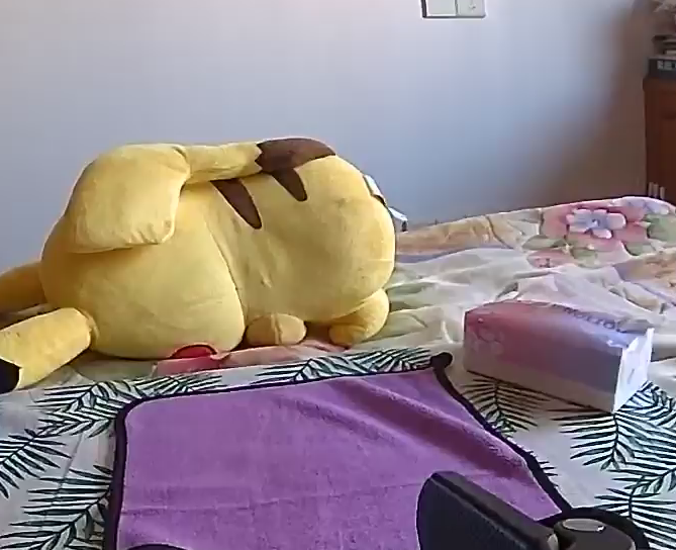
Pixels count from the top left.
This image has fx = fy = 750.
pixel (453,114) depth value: 1.838 meters.
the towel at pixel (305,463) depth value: 0.503 meters.
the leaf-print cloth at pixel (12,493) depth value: 0.461 meters.
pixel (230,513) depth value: 0.443 meters.
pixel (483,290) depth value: 0.932 meters.
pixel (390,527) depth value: 0.428 meters.
